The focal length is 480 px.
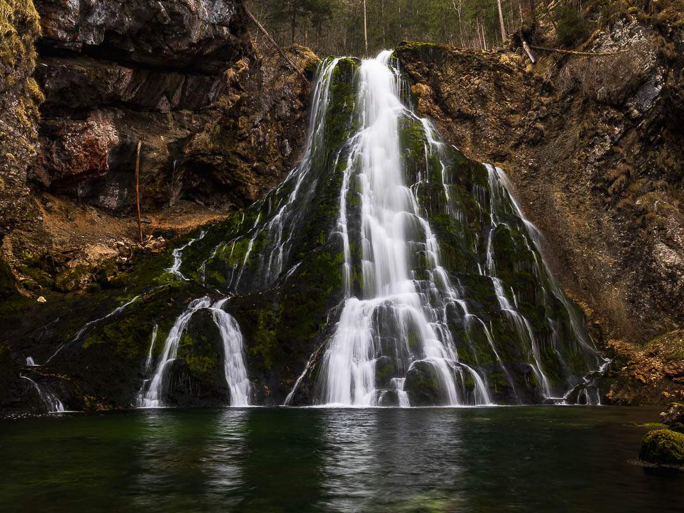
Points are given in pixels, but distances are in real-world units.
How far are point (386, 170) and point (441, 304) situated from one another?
815 cm

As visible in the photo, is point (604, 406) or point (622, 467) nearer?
point (622, 467)

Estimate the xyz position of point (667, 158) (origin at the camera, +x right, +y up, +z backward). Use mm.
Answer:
(14224, 4270, -20541)

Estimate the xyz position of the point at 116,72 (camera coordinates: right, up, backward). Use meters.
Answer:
(-10.37, 8.48, -22.32)

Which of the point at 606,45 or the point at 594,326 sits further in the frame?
the point at 606,45

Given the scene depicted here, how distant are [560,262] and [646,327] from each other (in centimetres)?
428

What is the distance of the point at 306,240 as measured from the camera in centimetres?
1829

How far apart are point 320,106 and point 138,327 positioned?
1779cm

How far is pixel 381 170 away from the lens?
21447mm

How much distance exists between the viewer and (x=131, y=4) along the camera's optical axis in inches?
821

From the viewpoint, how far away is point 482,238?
63.1 feet

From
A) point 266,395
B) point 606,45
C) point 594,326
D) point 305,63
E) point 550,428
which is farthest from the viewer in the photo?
point 305,63

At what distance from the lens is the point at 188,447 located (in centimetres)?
726

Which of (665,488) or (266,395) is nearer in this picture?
(665,488)

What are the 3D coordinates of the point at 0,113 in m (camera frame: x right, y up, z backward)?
(-9.58, 4.01, -13.68)

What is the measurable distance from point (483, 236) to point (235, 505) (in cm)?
1648

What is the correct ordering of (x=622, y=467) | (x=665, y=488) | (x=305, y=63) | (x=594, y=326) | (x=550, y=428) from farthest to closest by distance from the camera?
(x=305, y=63) > (x=594, y=326) > (x=550, y=428) > (x=622, y=467) > (x=665, y=488)

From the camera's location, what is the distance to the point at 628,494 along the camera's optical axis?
4969 millimetres

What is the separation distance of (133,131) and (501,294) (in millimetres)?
18794

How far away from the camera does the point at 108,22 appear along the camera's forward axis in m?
20.7

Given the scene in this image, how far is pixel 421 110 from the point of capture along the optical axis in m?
27.1

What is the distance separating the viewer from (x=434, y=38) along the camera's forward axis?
47106 millimetres

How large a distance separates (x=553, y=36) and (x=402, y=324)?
21.3m
